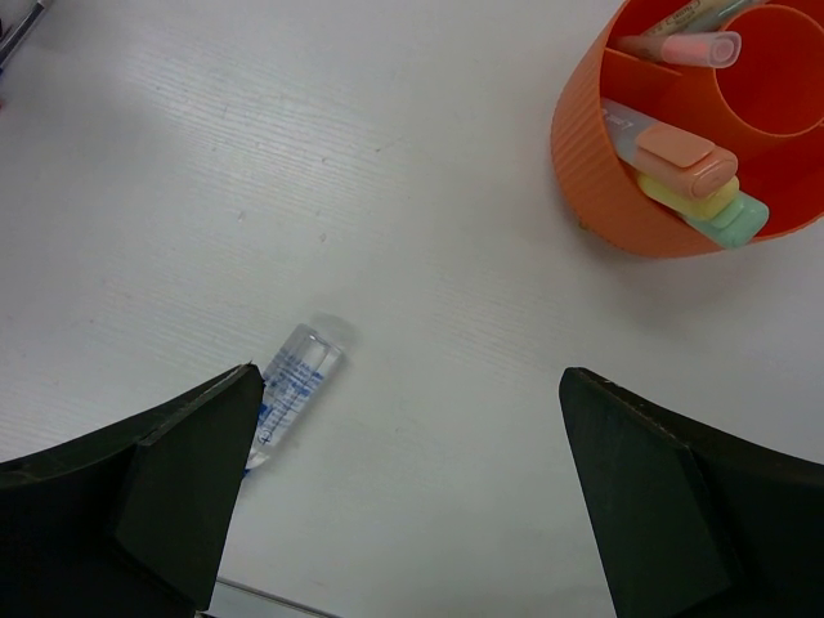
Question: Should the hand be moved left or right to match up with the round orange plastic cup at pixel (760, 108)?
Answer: Right.

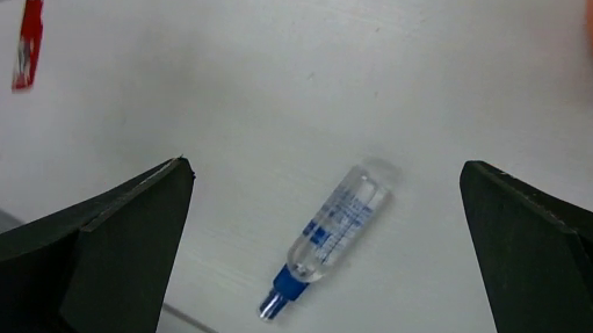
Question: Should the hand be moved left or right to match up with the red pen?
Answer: Left.

